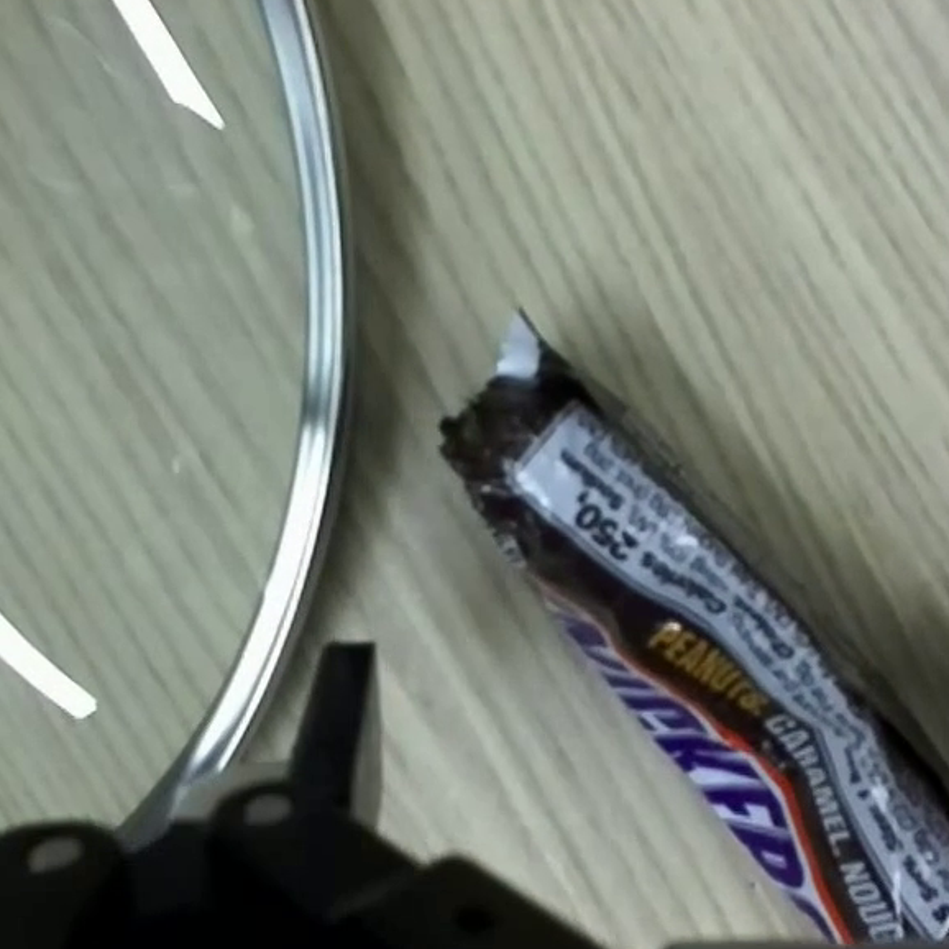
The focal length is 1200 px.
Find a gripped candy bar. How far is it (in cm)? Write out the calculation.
Pixel: (813, 779)
Edge pixels: (646, 728), (787, 607)
Size in the image = sqrt((787 - 646)^2 + (728 - 607)^2) = 186 px
Real size: about 2.6 cm
Distance = focal length * real size / size in the image = 1200 * 2.6 / 186 = 16.8 cm
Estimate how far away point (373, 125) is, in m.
0.180
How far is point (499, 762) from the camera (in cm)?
19.2
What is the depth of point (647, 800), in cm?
18.8
